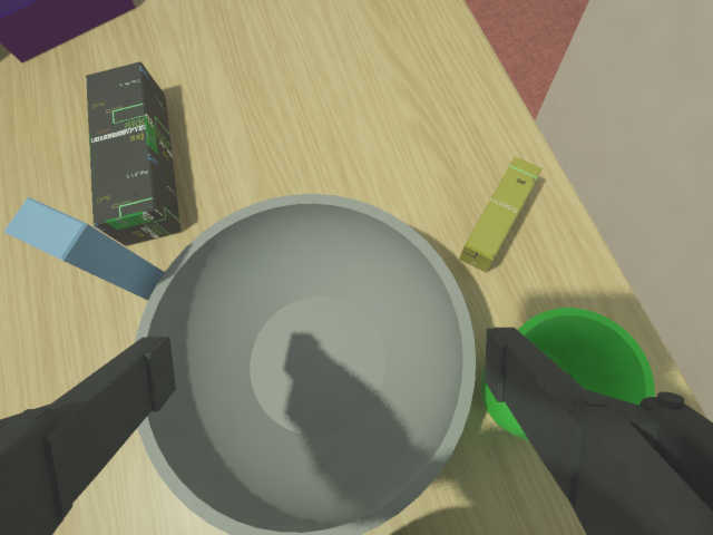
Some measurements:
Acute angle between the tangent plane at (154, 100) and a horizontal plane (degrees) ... 90°
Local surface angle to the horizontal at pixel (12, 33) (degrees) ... 90°
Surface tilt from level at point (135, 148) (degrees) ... 0°
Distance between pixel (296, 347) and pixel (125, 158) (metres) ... 0.127 meters
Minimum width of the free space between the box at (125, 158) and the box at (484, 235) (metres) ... 0.146 meters
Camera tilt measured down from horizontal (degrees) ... 71°
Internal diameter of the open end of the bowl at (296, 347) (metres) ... 0.125 meters
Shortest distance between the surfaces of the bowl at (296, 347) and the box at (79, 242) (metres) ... 0.004 meters
